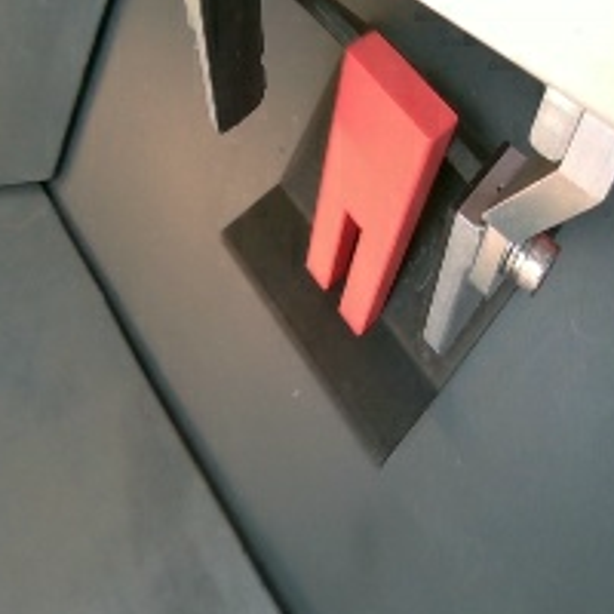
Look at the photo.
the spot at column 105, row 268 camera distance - 36.2 cm
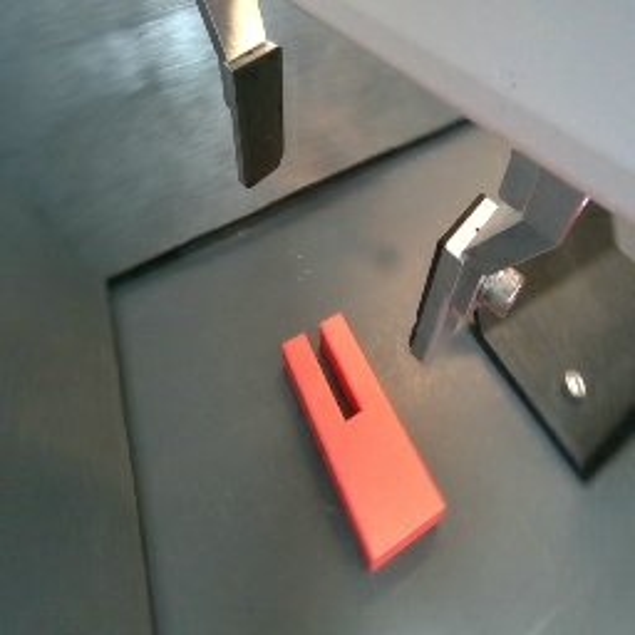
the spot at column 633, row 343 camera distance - 22.5 cm
